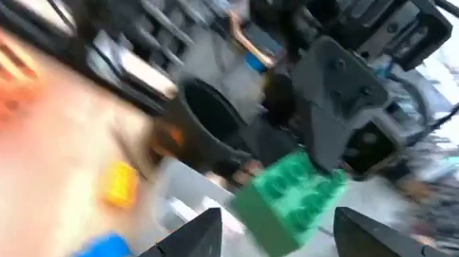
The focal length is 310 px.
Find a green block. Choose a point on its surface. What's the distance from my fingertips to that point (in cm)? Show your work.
Where the fingertips would meet: pixel (277, 218), depth ≈ 10.9 cm
Green block: pixel (278, 206), depth ≈ 12.2 cm
Ahead = object depth - fingertip depth = 12.2 - 10.9 = 1.3 cm
Right of the fingertips ≈ 0.2 cm
Down from the fingertips ≈ -0.3 cm
Distance = √(ahead² + right² + down²) = √(1.3² + 0.2² + (-0.3)²) = 1.3 cm
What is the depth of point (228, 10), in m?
1.989
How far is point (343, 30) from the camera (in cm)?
19.2
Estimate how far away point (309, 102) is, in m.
0.162
